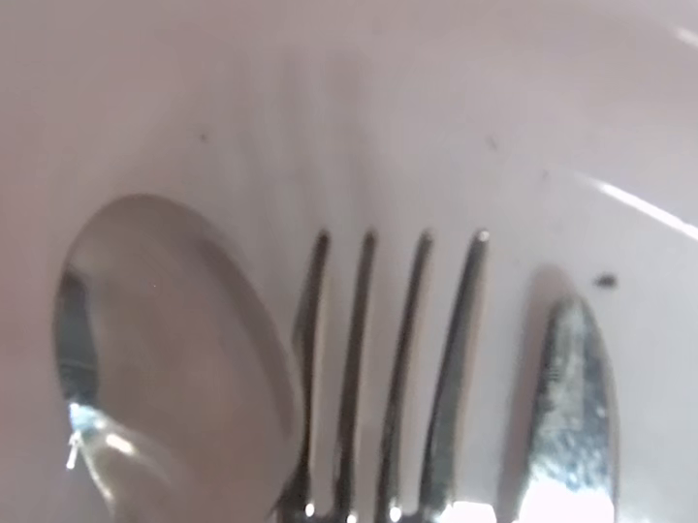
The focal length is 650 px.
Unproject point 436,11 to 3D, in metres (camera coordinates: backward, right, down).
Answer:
(-0.079, 0.010, -0.026)

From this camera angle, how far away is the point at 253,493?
0.087 meters

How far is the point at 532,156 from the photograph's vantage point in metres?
0.083

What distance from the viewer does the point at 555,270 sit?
8.6cm

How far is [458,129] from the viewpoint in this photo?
82 mm

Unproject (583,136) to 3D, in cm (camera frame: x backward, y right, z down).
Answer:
(-8.2, 2.9, -1.4)

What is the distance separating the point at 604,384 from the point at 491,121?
0.124 feet

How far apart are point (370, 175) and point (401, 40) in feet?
0.049

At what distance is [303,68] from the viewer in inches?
3.17

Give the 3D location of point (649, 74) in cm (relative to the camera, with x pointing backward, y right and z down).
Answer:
(-8.0, 3.6, -2.0)

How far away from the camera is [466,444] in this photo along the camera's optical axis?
8.8 cm

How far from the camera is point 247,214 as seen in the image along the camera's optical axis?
83 millimetres

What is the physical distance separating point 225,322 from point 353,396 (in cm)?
1.9

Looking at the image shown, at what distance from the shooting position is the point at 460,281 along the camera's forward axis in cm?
8.4

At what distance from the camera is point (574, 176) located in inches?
3.28

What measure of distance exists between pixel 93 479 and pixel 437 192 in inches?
2.41

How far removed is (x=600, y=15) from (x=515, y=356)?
40mm

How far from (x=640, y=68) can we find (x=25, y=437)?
9.3 centimetres
